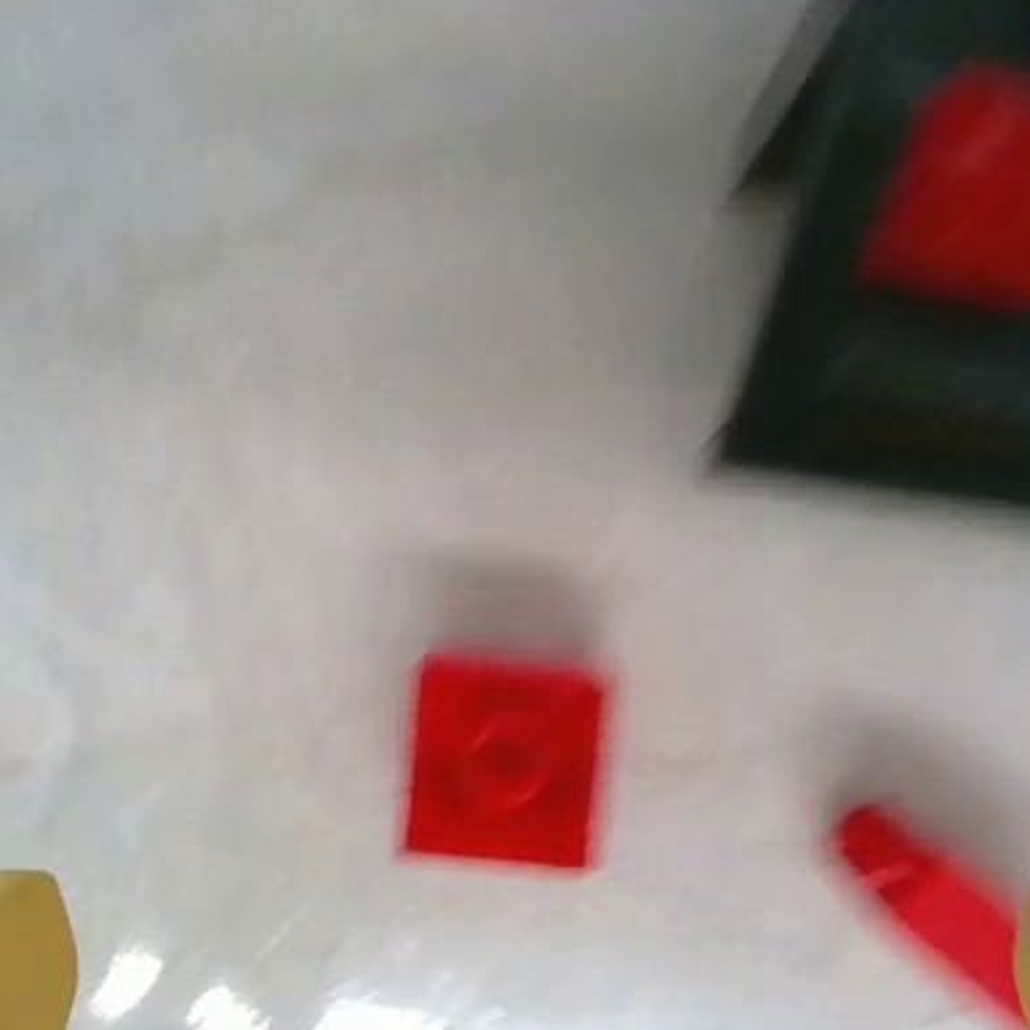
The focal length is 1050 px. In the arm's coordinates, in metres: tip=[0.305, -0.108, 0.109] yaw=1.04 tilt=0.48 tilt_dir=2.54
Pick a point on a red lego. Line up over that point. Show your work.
Red lego: pixel (505, 777)
Spot straight below the gripper: (522, 759)
Gap right in the picture ~ -0.003 m
Gap up in the picture ~ -0.003 m
Picture right, in the arm's axes = (cos(yaw), sin(yaw)) = (cos(1.04), sin(1.04)) = (0.506, 0.862)
Picture up, in the arm's axes = (-sin(yaw), cos(yaw)) = (-0.862, 0.506)
Move = gap right * picture right + gap up * picture up = -0.003 * (0.506, 0.862) + (-0.003) * (-0.862, 0.506) = (0.001, -0.004) m
Goal = tip + move = (0.305, -0.108) + (0.001, -0.004) = (0.306, -0.112) m
Distance to move = sqrt(0.001**2 + (-0.004)**2) = 0.004 m
Lined up to begin with (within 0.02 m)? 0.004 < 0.02, so yes
